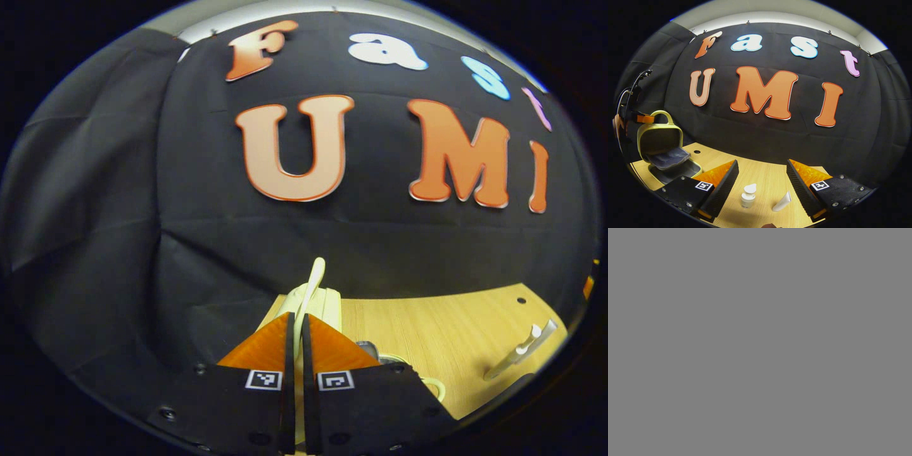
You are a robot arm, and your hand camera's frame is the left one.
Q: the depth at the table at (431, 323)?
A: 18.4 in
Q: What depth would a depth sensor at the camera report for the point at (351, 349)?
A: 3.5 in
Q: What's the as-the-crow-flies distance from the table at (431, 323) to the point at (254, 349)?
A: 24.6 in
